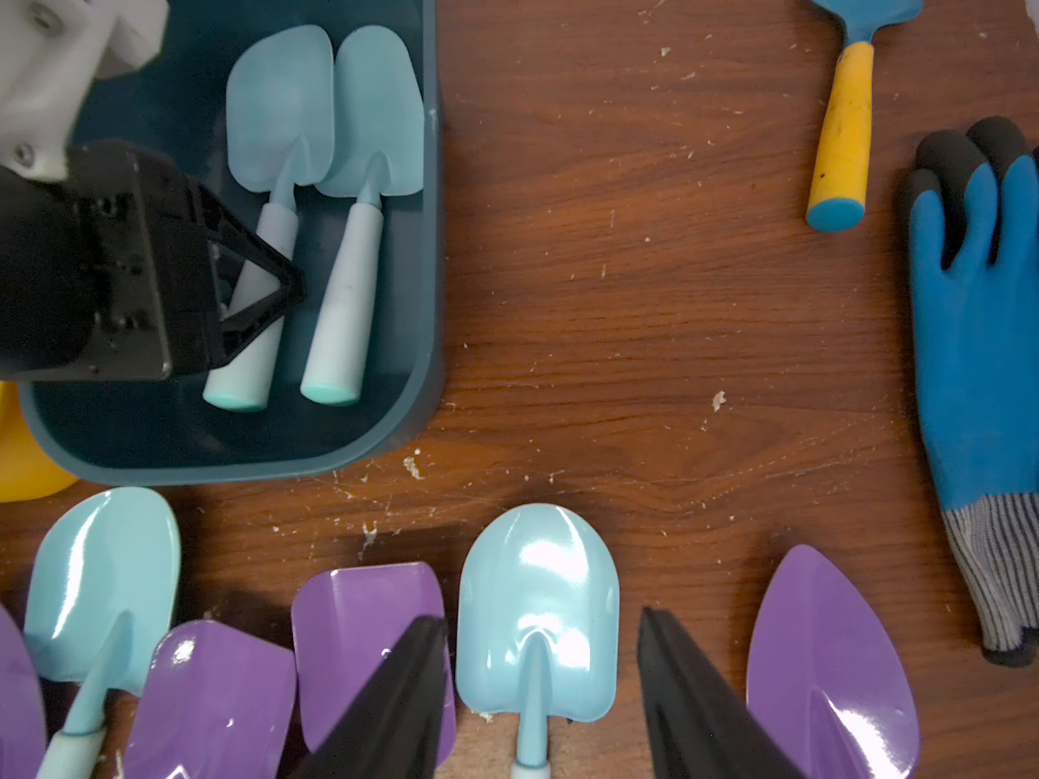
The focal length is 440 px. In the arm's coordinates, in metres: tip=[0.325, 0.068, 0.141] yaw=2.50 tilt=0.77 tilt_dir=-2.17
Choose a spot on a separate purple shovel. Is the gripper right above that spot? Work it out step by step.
Separate purple shovel: pixel (829, 699)
Going straight down, the gripper lands at: (544, 589)
Gap right in the image: about 0.127 m
Gap up in the image: about -0.043 m
Image right, in the arm's axes = (cos(yaw), sin(yaw)) = (cos(2.50), sin(2.50)) = (-0.801, 0.598)
Image up, in the arm's axes = (-sin(yaw), cos(yaw)) = (-0.598, -0.801)
Move = gap right * image right + gap up * image up = 0.127 * (-0.801, 0.598) + (-0.043) * (-0.598, -0.801) = (-0.076, 0.110) m
Target = tip + move = (0.325, 0.068) + (-0.076, 0.110) = (0.249, 0.178) m
Length of the move = sqrt((-0.076)^2 + 0.110^2) = 0.134 m
Lined up (within 0.02 m)? 0.134 >= 0.02, so no
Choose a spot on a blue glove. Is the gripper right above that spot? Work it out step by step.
Blue glove: pixel (1020, 290)
Going straight down, the gripper lands at: (544, 589)
Gap right in the image: about 0.245 m
Gap up in the image: about 0.135 m
Image right, in the arm's axes = (cos(yaw), sin(yaw)) = (cos(2.50), sin(2.50)) = (-0.801, 0.598)
Image up, in the arm's axes = (-sin(yaw), cos(yaw)) = (-0.598, -0.801)
Move = gap right * image right + gap up * image up = 0.245 * (-0.801, 0.598) + 0.135 * (-0.598, -0.801) = (-0.277, 0.038) m
Target = tip + move = (0.325, 0.068) + (-0.277, 0.038) = (0.048, 0.106) m
Length of the move = sqrt((-0.277)^2 + 0.038^2) = 0.280 m
Lined up (within 0.02 m)? 0.280 >= 0.02, so no
